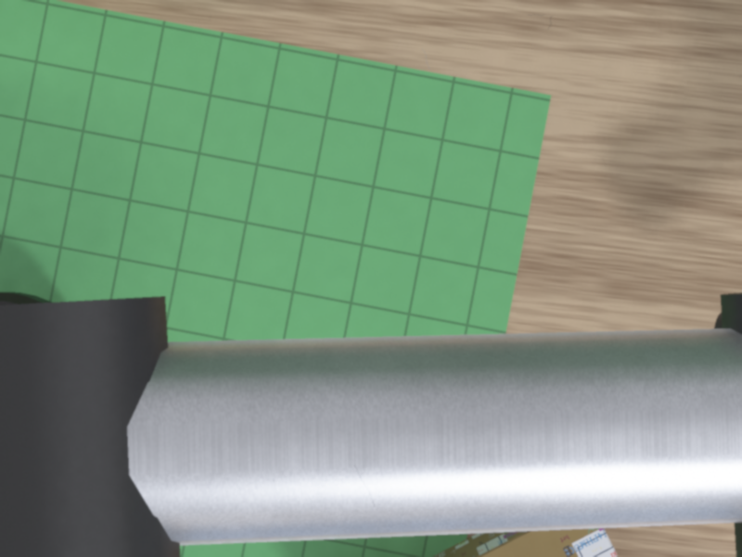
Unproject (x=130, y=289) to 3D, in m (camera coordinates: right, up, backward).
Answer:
(-0.109, -0.005, -0.880)

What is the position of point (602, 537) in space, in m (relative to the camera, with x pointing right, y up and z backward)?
(0.097, -0.109, -0.816)

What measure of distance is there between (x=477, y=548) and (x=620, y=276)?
0.467ft

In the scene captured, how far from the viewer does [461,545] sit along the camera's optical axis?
0.868m

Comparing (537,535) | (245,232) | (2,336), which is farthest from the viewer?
(245,232)

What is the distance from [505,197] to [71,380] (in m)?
0.449

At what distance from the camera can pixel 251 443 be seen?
0.469m

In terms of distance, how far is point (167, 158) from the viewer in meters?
0.881

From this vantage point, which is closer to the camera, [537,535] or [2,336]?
[2,336]

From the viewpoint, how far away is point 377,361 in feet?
1.590

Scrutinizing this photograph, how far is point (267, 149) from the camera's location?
34.68 inches

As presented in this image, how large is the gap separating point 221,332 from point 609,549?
201mm

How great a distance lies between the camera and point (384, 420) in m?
0.475

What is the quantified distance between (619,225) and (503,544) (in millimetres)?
161

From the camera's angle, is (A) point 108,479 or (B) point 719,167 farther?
(B) point 719,167

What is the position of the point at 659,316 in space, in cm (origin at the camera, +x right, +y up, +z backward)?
(13.1, -1.7, -88.1)

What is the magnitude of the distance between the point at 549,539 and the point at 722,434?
1.098ft

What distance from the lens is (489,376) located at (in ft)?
1.589

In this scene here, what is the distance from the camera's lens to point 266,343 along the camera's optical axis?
19.38 inches

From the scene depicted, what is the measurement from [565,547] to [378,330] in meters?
0.135

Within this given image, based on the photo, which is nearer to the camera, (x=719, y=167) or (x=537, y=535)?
(x=537, y=535)

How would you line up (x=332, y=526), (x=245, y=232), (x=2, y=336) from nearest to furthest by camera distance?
(x=2, y=336) < (x=332, y=526) < (x=245, y=232)

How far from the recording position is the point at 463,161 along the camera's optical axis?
0.881 m
